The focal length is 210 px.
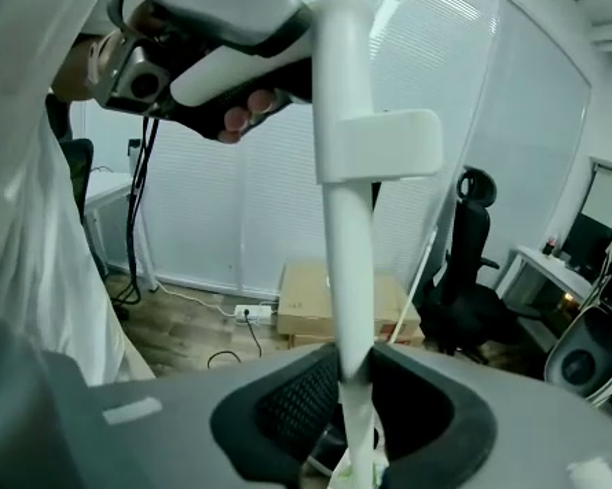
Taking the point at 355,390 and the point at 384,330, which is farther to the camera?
the point at 384,330

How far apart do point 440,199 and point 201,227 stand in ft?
4.815

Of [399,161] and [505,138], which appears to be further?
[505,138]

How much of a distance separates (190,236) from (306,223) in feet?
2.430

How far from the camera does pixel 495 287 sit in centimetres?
133.4

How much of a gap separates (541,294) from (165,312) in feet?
11.176

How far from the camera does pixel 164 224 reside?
4.161 feet

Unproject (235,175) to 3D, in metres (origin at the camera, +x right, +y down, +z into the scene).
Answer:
(-0.389, -0.371, 1.116)

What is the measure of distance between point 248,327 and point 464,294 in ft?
3.980

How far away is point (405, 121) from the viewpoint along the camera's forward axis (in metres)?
0.062

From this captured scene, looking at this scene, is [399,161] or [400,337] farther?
[400,337]

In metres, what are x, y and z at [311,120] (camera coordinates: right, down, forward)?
(0.007, -0.628, 0.973)

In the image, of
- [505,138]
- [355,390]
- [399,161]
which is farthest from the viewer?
[505,138]

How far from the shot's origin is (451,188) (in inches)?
40.59

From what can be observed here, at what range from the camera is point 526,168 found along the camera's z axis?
34.66 inches

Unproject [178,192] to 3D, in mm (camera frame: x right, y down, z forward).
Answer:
(-761, -295, 1172)

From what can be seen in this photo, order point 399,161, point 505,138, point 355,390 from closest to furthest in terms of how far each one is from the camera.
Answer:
1. point 399,161
2. point 355,390
3. point 505,138

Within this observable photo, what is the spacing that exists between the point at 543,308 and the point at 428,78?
2.625 metres

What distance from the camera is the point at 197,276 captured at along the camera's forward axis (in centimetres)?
143.0

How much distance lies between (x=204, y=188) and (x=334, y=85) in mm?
1263

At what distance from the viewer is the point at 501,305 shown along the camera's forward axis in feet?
3.035

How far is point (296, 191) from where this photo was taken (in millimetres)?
1137

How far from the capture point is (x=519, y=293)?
1340 mm
